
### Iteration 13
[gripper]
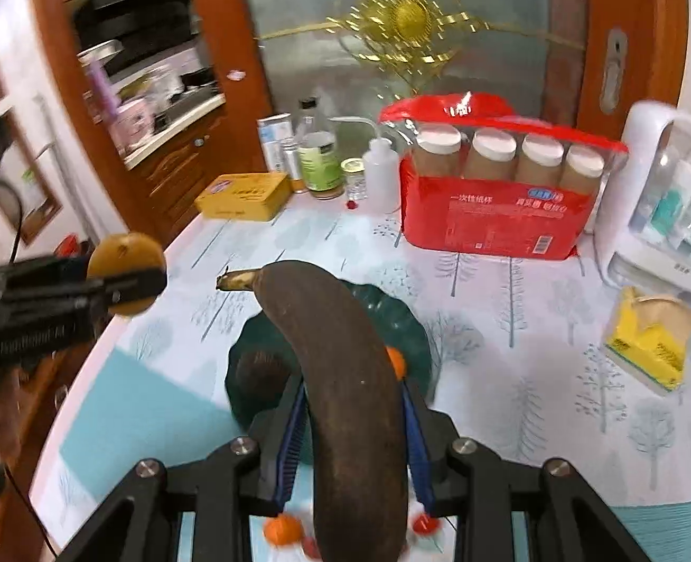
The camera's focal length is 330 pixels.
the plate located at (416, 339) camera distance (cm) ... 36
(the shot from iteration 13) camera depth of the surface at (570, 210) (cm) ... 35

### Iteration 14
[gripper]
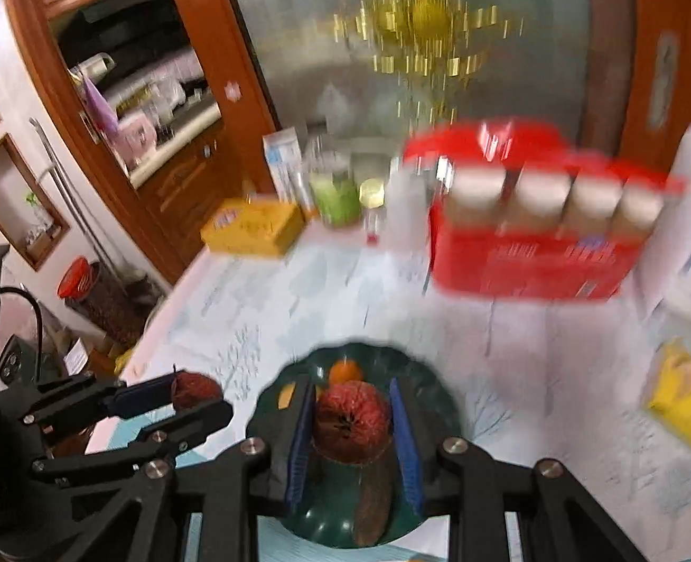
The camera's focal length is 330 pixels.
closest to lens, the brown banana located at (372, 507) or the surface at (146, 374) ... brown banana located at (372, 507)
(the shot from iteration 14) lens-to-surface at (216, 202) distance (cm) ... 149

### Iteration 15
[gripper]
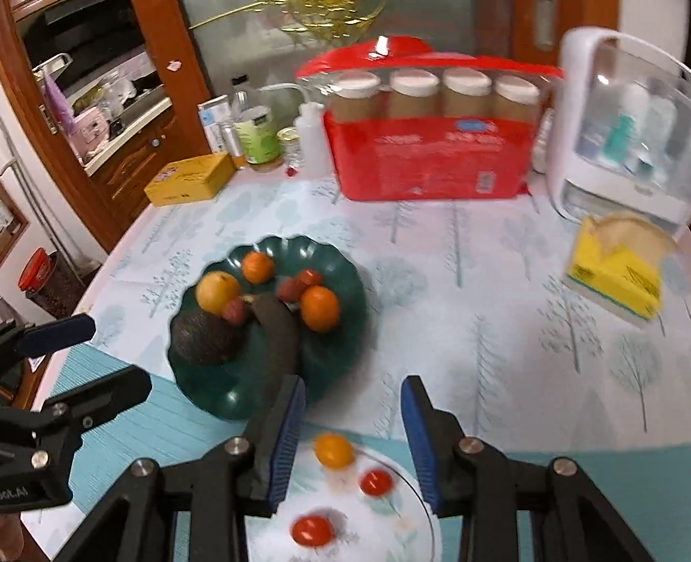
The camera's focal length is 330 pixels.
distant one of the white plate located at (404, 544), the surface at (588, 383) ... surface at (588, 383)
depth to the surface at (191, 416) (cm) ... 30
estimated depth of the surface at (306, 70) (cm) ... 33

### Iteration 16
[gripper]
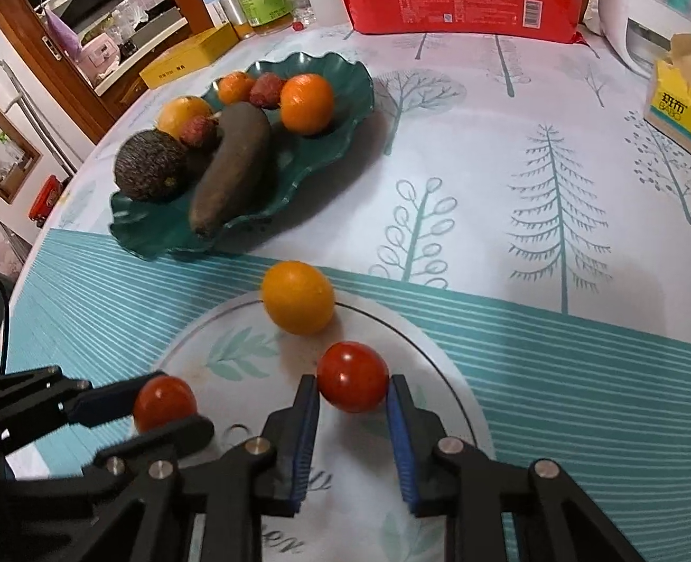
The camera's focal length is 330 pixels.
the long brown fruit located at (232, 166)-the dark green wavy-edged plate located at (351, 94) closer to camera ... long brown fruit
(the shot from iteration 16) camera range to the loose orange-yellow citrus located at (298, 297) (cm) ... 13
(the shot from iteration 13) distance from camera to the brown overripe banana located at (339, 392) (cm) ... 10
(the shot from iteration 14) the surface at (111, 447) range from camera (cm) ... 37
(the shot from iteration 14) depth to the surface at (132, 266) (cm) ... 133
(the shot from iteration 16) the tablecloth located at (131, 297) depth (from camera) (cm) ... 20
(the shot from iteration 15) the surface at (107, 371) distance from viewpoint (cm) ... 35
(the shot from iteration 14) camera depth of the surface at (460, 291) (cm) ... 41
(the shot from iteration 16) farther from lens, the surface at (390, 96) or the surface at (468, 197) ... surface at (390, 96)
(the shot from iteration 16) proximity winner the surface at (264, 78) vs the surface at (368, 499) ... surface at (368, 499)
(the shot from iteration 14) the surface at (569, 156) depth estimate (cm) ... 24
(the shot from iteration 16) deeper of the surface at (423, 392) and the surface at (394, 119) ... surface at (394, 119)
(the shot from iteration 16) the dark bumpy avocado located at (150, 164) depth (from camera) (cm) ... 19
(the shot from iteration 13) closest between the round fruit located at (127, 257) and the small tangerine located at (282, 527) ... round fruit
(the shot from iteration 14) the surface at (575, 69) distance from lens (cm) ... 30
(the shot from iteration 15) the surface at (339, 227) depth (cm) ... 45
